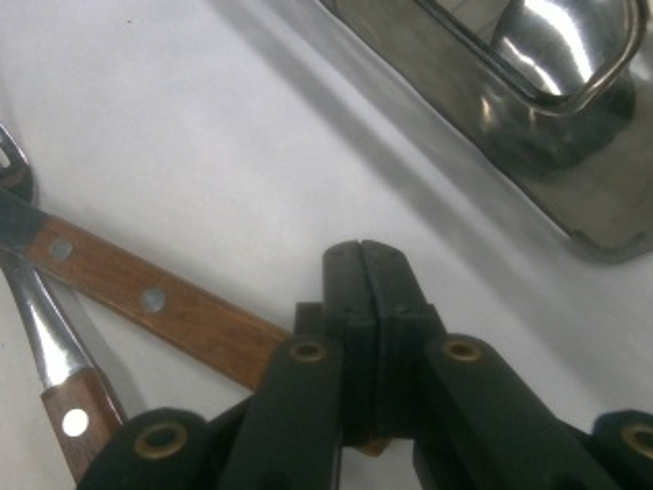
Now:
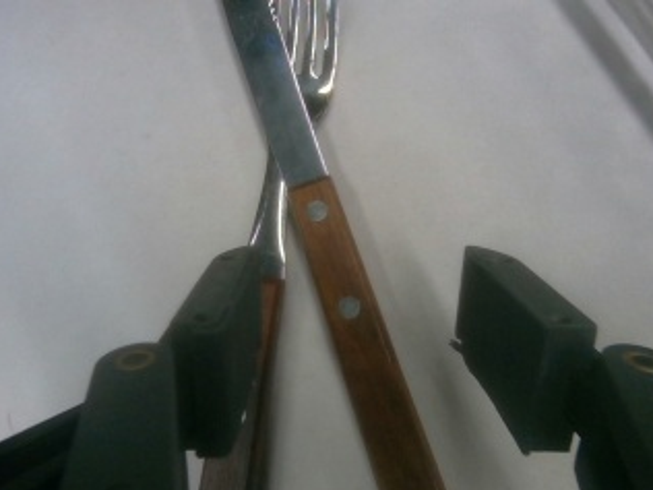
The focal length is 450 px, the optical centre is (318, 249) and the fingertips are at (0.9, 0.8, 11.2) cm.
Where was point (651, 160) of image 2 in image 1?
[382, 200]
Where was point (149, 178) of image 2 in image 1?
out of view
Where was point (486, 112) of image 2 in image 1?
[206, 184]
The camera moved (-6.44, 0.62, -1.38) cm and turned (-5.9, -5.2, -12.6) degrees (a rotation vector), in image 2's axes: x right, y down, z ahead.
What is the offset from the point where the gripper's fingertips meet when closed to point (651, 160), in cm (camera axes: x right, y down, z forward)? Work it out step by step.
In image 1: (382, 200)
Lens distortion: small
With the camera's turn undone = (382, 200) rotated by (5.9, 5.2, 12.6) degrees = (440, 172)
Parallax in x = 440 - 651 = -211 px
Pixels from centre = 440 - 318 = 122 px
Depth = (focal length × move right - pixels from centre × move ahead) / parallax = (450 × (-6.44) - 122 × (-1.38)) / (-211) = (-2898 - (-168.36)) / (-211) = -2729.64 / (-211) = 12.9 cm
Right of the camera ≈ 9.7 cm
Down from the camera ≈ -2.6 cm
Offset = (right, down, depth) - fingertips = (9.7, -2.6, 12.9) - (0.9, 0.8, 11.2) = (8.8, -3.4, 1.7) cm
Is that point where the fingertips would close? no
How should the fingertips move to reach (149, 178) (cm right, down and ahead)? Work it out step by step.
In image 1: out of view, so can't triangulate
Estimated depth ≈ 14.2 cm
Right of the camera = (x - centre x) × depth / focal length = (149 - 318) × 14.2 / 450 = -5.3 cm
Down from the camera = (y - centre y) × depth / focal length = (178 - 249) × 14.2 / 450 = -2.2 cm
Offset = (right, down, depth) - fingertips = (-5.3, -2.2, 14.2) - (0.9, 0.8, 11.2) = (-6.2, -3.0, 3.0) cm
Is that point where the fingertips would close? no
